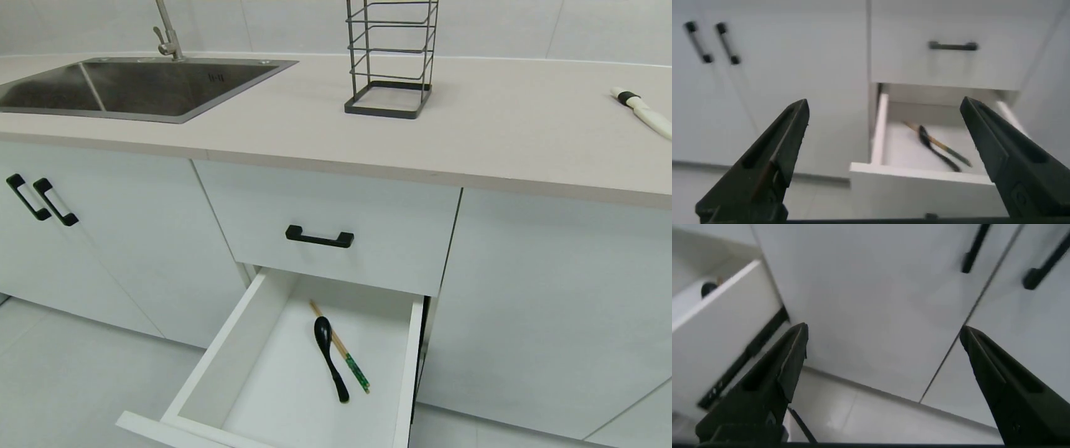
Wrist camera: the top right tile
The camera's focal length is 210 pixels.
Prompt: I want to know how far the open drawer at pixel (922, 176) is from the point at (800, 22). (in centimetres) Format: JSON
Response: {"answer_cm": 42.2}

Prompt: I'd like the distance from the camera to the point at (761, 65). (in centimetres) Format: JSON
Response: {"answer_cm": 55.3}

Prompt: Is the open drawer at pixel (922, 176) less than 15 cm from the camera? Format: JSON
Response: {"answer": false}

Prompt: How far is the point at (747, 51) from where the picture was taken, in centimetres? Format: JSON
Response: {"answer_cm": 53.1}

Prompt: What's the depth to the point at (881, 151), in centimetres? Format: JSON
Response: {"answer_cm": 39.8}

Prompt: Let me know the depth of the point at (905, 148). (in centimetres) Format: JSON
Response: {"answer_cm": 60.0}

